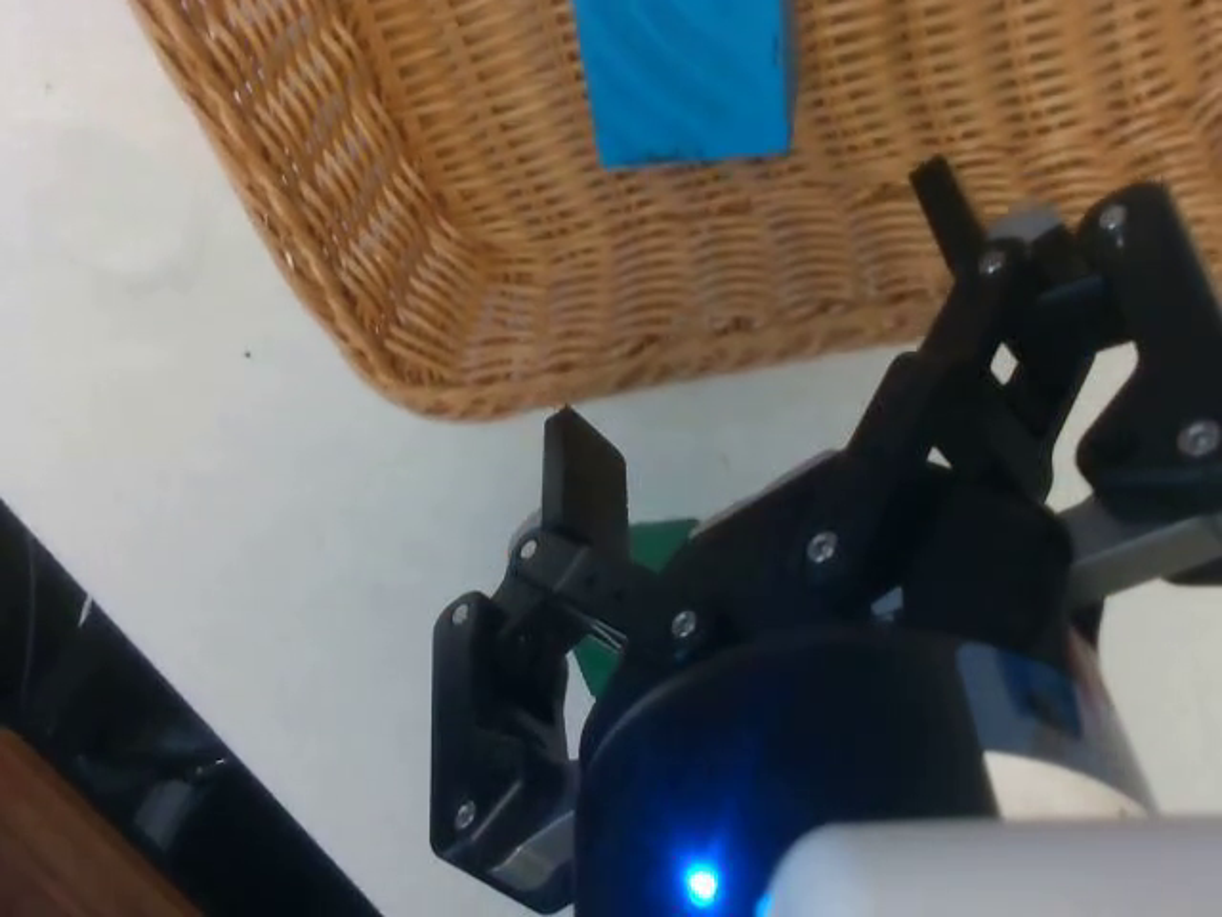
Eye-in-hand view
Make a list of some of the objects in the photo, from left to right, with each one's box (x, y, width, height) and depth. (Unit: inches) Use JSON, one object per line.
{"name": "wicker basket", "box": [134, 0, 1088, 418], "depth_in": 14.8}
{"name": "blue block", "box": [573, 0, 223, 168], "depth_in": 11.3}

